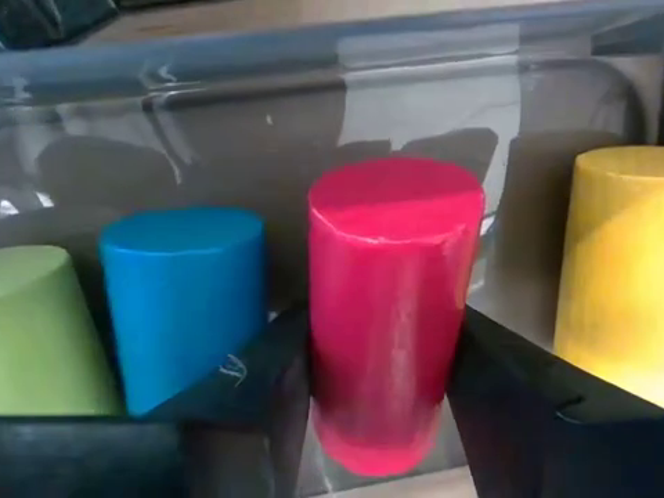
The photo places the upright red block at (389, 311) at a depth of seven centimetres.
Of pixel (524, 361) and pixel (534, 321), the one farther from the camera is pixel (534, 321).
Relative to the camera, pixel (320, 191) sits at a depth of eight centimetres.
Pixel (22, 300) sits eight centimetres from the camera.
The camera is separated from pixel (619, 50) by ten centimetres.
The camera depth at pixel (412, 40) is ten centimetres.
